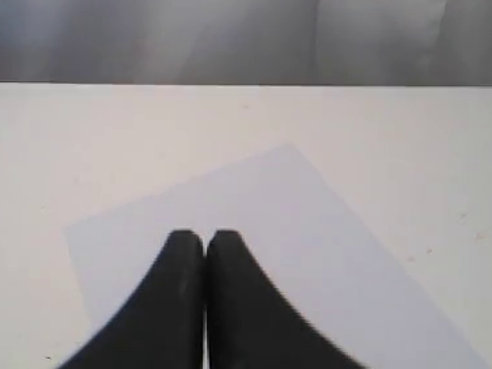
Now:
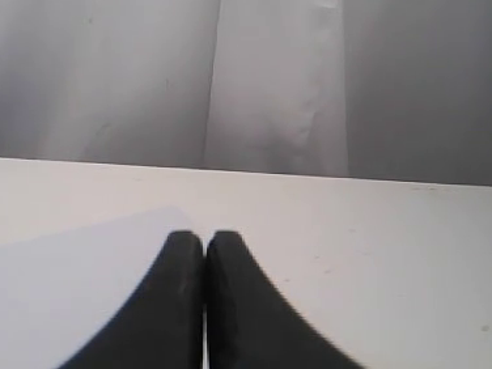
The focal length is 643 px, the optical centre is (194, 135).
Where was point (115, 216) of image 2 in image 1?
[224, 160]
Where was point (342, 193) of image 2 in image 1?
[487, 110]
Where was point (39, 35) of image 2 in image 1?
out of view
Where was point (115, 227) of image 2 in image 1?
[225, 175]
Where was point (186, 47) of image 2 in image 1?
out of view
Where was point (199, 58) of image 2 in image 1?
out of view
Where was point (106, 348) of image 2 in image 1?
on the gripper
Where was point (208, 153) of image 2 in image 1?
[323, 56]
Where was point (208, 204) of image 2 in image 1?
[327, 138]
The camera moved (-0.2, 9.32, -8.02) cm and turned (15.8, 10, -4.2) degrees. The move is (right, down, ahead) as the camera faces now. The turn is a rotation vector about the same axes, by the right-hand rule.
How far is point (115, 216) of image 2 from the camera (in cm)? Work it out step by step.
Same point in image 1: (224, 160)
Lens distortion: small
Corrected for the turn = (224, 160) rotated by (-15.8, -10, 4.2) degrees = (100, 343)
Disparity in y = 343 - 216 = 127 px
Pixels from centre = 343 - 135 = 208 px
Depth = (focal length * move down - pixels from centre * move ahead) / disparity = (643 * 9.32 - 208 * (-8.02)) / 127 = (5992.76 - (-1668.16)) / 127 = 7660.92 / 127 = 60.3 cm
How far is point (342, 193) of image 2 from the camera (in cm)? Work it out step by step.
Same point in image 1: (487, 110)
Lens distortion: small
Corrected for the turn = (487, 110) rotated by (-15.8, -10, 4.2) degrees = (361, 304)
Disparity in y = 304 - 193 = 111 px
Pixels from centre = 304 - 135 = 169 px
Depth = (focal length * move down - pixels from centre * move ahead) / disparity = (643 * 9.32 - 169 * (-8.02)) / 111 = (5992.76 - (-1355.38)) / 111 = 7348.14 / 111 = 66.2 cm
